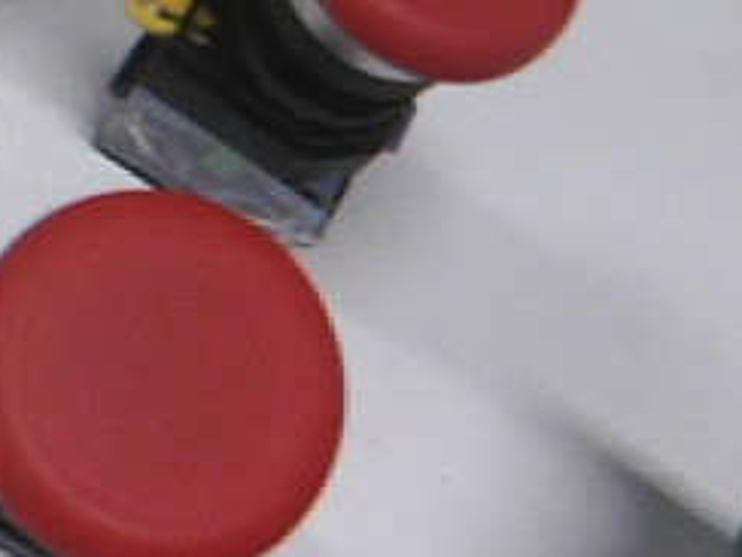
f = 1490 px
> Does the red button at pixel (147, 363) measure over 2 cm across? (Y/N)
Y.
> To be horizontally centred in the wrist-camera photo, does the red button need to move right or left?
Right.
